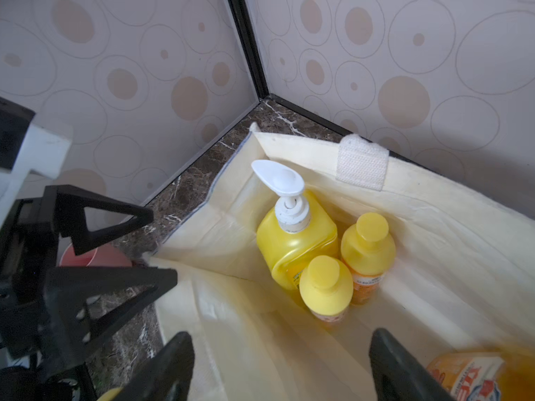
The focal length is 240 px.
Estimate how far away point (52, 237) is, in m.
0.177
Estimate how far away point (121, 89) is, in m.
0.509
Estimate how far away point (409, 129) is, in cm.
49.6
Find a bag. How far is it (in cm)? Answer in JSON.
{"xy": [486, 282], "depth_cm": 17.7}
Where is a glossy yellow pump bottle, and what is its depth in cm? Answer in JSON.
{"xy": [297, 232], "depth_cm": 24.1}
